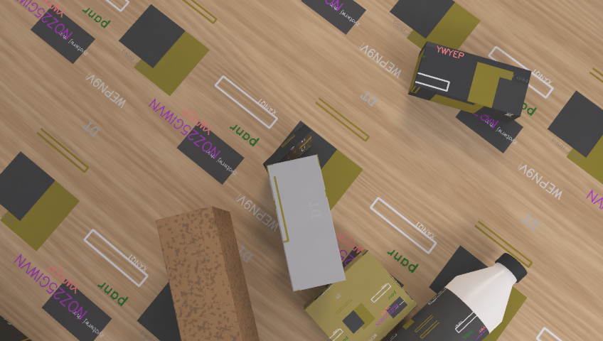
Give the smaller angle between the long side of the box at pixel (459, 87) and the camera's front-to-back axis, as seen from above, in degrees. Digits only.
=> 73
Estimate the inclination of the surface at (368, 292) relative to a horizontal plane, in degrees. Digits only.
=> 0
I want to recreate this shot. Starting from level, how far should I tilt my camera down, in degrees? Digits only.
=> 82
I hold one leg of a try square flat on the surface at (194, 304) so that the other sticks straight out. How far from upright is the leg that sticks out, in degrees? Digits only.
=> 0
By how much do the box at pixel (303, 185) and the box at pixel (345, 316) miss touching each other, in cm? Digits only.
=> 0.8
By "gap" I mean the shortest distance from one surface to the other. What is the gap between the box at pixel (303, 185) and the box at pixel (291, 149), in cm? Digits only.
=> 0.5
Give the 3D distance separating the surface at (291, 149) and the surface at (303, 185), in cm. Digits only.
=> 8.8
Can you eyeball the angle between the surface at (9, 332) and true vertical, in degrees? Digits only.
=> 0
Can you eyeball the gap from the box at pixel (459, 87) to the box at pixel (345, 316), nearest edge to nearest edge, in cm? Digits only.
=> 18.6
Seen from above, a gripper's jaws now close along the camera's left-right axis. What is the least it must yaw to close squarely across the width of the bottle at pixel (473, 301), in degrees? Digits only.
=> 49
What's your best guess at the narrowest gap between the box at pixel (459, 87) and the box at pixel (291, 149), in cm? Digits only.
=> 12.8
